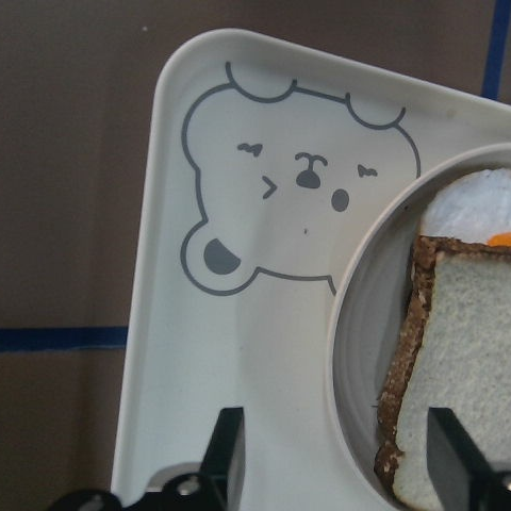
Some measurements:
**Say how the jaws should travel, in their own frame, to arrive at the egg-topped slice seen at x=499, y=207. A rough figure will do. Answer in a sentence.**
It's 87 millimetres right, 72 millimetres up and 91 millimetres forward.

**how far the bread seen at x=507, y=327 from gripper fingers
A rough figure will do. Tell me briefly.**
About 107 millimetres.

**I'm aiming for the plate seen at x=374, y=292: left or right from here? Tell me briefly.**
Right, no doubt.

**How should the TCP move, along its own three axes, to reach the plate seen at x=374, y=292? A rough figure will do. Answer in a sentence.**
The fingertips will meet the plate seen at x=374, y=292 after a gripper-frame move of 26 millimetres right, 30 millimetres up and 89 millimetres forward.

